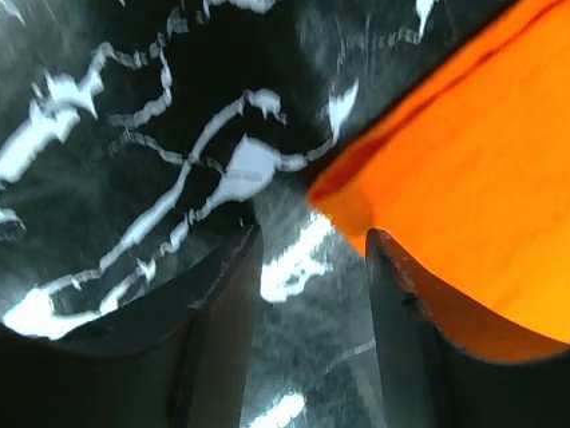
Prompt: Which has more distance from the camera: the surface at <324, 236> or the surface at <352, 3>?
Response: The surface at <324, 236>.

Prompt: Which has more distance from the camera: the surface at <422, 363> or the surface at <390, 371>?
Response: The surface at <390, 371>.

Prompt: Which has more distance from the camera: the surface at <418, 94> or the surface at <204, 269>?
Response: The surface at <418, 94>.

